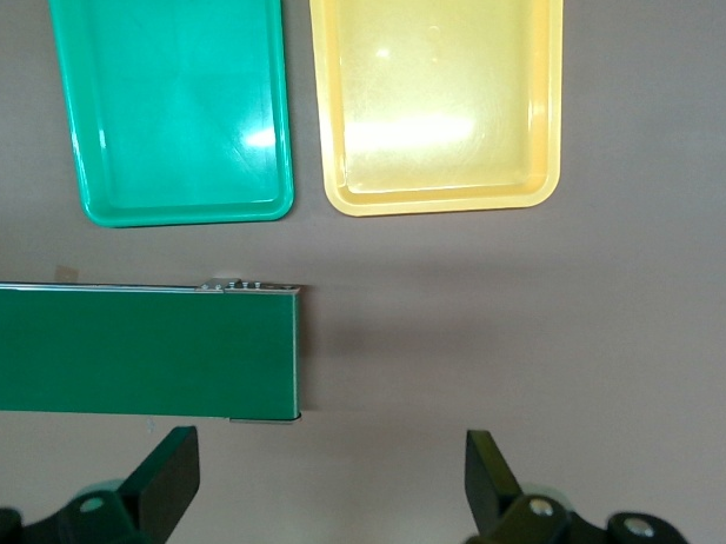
(1) Depth estimate for pixel x=0, y=143, please. (Unit: cm)
Solution: 55.1
(2) What's the distance from my viewpoint to pixel x=690, y=159 (cm)?
Solution: 52.0
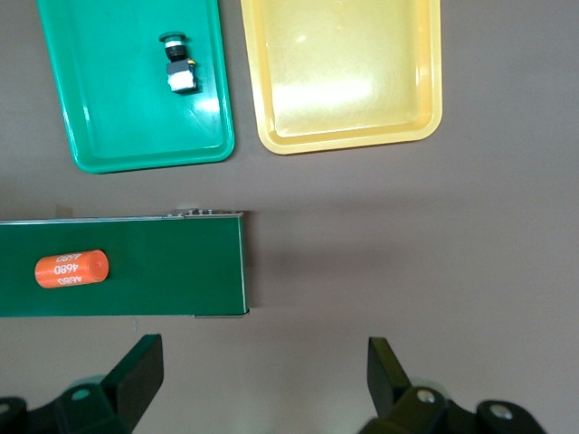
(3) Depth estimate for pixel x=364, y=268, please. (Unit: cm)
Solution: 57.2
(4) What's the distance from my viewpoint to pixel x=424, y=241 (cm)?
Solution: 55.9
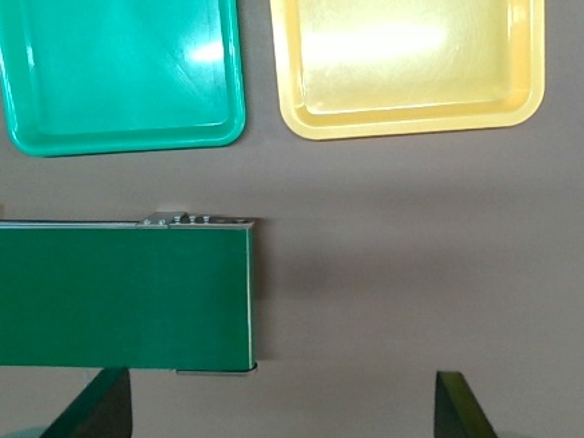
(5) Depth estimate for pixel x=462, y=406, please. (Unit: cm)
Solution: 12.5
(6) What's the distance from my viewpoint to pixel x=86, y=106 (cm)?
Solution: 56.7
